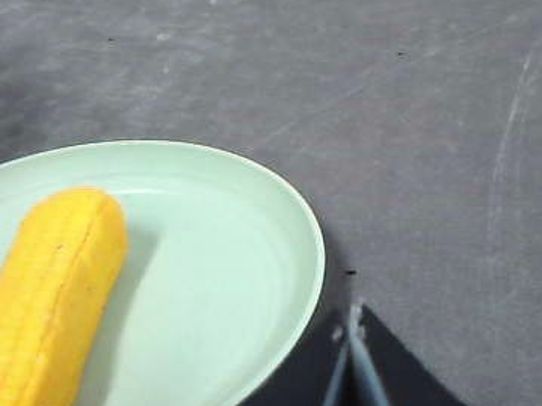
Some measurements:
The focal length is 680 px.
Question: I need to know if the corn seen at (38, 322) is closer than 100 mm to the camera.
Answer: No

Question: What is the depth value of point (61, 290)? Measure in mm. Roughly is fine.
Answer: Approx. 264 mm

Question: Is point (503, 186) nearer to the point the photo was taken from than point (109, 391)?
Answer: No

